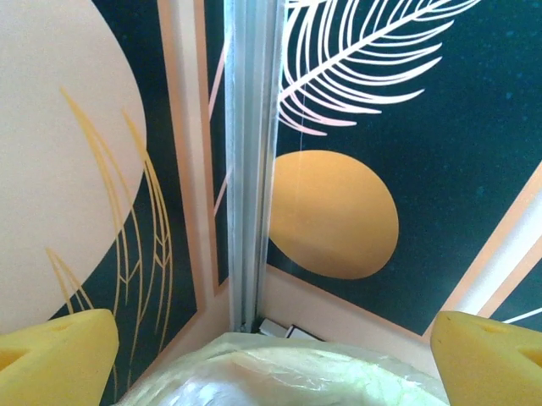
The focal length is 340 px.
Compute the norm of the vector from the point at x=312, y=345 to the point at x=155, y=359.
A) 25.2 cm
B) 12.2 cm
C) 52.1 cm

A) 25.2 cm

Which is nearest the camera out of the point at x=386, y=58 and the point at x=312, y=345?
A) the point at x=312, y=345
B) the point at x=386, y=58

A) the point at x=312, y=345

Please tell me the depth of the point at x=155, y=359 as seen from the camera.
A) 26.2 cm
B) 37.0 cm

B) 37.0 cm

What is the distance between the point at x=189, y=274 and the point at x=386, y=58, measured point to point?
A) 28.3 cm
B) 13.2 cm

A) 28.3 cm

